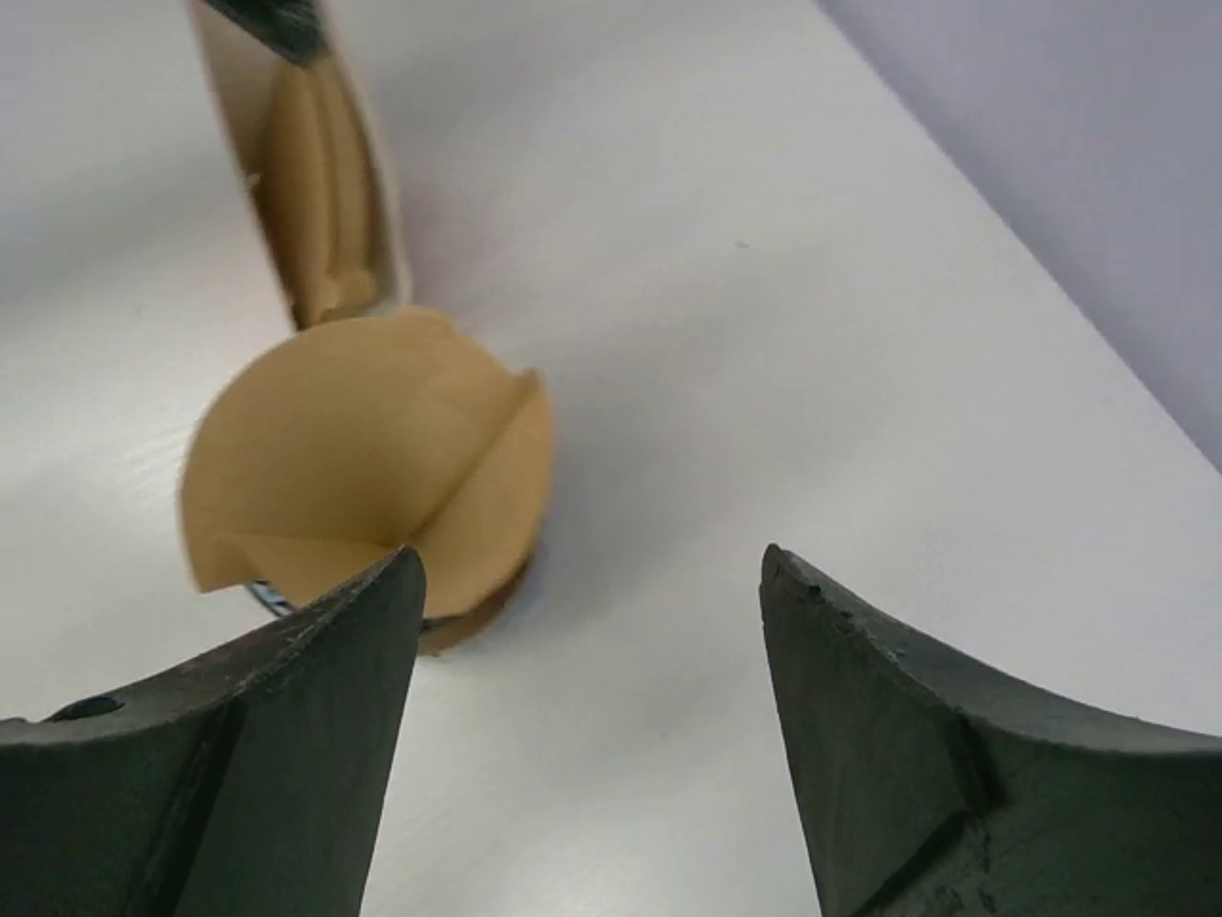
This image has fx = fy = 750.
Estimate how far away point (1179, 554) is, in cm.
41.8
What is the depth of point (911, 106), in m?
0.50
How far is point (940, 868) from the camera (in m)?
0.07
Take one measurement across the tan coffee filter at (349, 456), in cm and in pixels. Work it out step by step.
Physical size ~ 10.1 cm
Edge pixels: (194, 443), (548, 474)
Size in the image = sqrt((548 - 194)**2 + (474 - 443)**2) = 355 px
